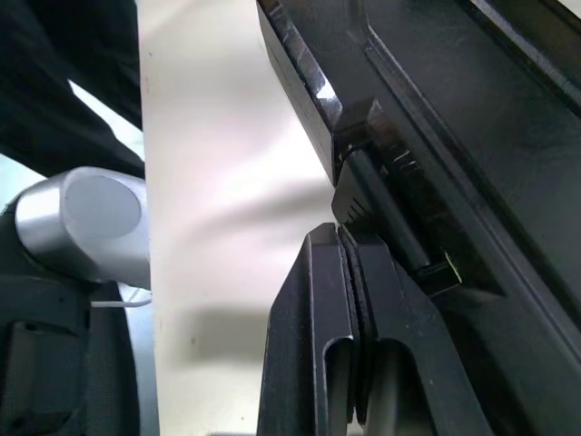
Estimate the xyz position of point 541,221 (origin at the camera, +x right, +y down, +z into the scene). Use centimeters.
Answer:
(5.0, 0.1, 7.0)

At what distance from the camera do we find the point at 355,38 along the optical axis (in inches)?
3.92

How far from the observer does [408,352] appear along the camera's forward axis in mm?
58

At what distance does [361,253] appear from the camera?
7.5cm

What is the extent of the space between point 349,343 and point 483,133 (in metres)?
0.055

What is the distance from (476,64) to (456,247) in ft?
0.159

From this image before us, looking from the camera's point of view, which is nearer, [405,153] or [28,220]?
[405,153]

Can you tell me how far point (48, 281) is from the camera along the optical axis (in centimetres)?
24.8

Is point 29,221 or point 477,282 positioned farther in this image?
point 29,221

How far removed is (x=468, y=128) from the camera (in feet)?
0.265

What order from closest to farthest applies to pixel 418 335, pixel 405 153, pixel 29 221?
pixel 418 335
pixel 405 153
pixel 29 221

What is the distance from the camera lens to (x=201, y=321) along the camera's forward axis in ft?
0.397

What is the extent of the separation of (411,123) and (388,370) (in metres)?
0.055

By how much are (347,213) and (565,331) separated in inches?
2.11

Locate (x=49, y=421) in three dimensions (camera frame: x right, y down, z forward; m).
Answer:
(-0.132, 0.115, 0.199)

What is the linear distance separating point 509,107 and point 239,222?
91 millimetres

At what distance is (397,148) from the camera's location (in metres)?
0.084

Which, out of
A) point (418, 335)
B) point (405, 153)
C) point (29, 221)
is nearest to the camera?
point (418, 335)

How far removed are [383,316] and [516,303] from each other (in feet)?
0.086

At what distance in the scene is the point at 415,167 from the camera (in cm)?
8.0

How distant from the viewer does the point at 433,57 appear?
0.302 feet

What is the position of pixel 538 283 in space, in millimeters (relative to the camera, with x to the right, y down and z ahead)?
(47, 12, 65)
